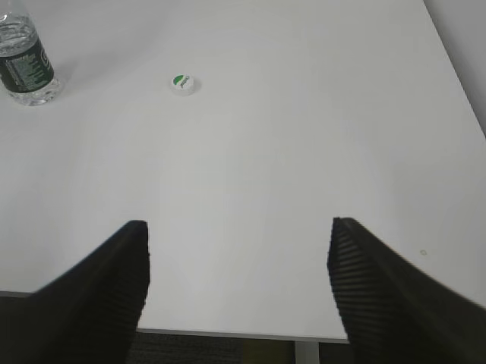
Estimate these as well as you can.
the white cap sideways distance from gripper: Left: 0.062m.
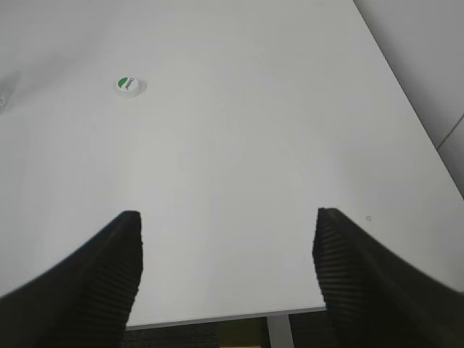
the white cap sideways distance from gripper: Left: 0.117m.
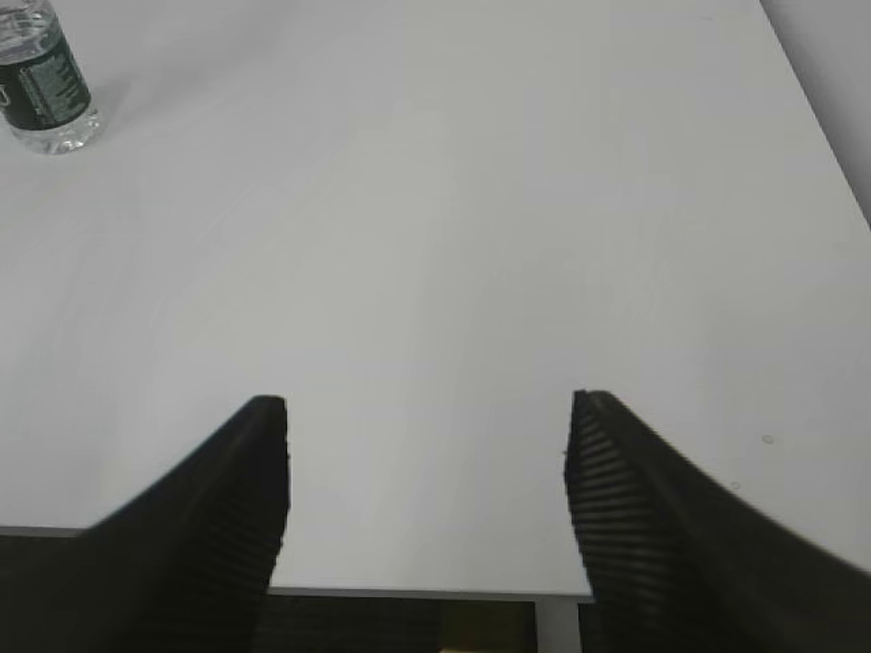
the dark green label sideways distance from gripper: Left: 0.224m.
